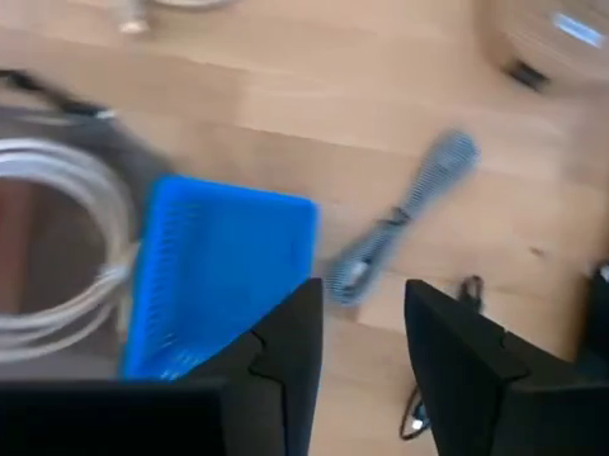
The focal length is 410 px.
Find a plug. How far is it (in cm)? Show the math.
Position in the image: (397, 222)
Edges: (329, 300), (468, 134)
Span in the image = √((468 − 329)² + (300 − 134)²) = 217 px
Actual span ≈ 17.3 cm
Distance from the camera = focal length × actual span / span in the image = 410 × 17.3 / 217 = 32.7 cm
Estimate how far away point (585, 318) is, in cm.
32.7
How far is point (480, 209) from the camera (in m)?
0.331
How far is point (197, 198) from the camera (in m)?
0.317
